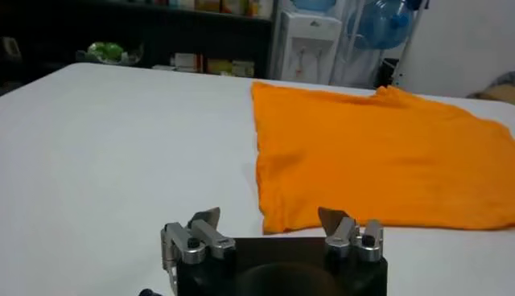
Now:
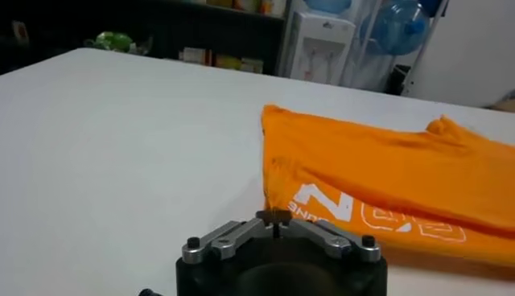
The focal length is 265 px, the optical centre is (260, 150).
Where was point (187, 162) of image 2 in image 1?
[185, 167]
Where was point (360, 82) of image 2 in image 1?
[350, 77]
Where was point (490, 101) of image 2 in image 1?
[479, 89]
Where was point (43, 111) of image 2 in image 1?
[46, 127]
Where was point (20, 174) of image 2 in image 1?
[32, 188]
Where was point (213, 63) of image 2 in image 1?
[205, 68]
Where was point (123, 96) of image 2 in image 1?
[120, 108]
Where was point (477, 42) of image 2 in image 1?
[462, 31]
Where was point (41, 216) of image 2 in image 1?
[56, 225]
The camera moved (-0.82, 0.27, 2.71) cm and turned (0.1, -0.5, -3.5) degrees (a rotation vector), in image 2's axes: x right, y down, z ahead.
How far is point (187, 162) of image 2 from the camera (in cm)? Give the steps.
Same point in image 1: (185, 167)
Lens distortion: small
With the camera's turn undone = (185, 167) rotated by (-0.1, 0.5, 3.5) degrees = (187, 163)
Shift in y = 163 − 162 = 1 px, too small to triangulate
Estimated depth ≈ 32.8 cm
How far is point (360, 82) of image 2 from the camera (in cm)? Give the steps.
Same point in image 1: (350, 77)
Lens distortion: small
With the camera's turn undone = (350, 77) rotated by (-0.1, 0.5, 3.5) degrees = (357, 83)
Shift in x = 357 − 360 = -3 px, too small to triangulate
Estimated depth ≈ 195.1 cm
